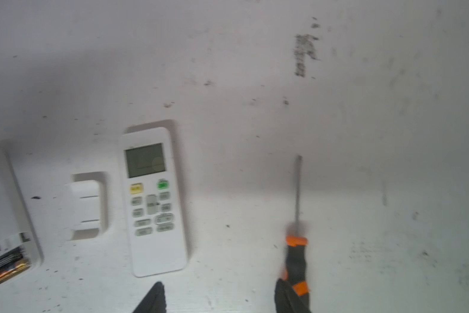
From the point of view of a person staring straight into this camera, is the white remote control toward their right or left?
Right.
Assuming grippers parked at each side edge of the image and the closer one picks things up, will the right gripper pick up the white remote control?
No.
